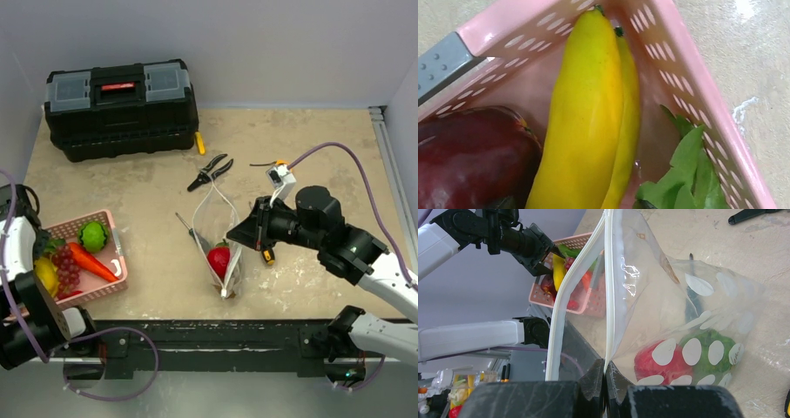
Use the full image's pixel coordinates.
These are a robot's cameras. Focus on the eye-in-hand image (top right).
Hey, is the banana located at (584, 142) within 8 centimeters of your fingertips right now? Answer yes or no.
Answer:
yes
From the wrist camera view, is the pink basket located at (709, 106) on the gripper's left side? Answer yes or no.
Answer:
no
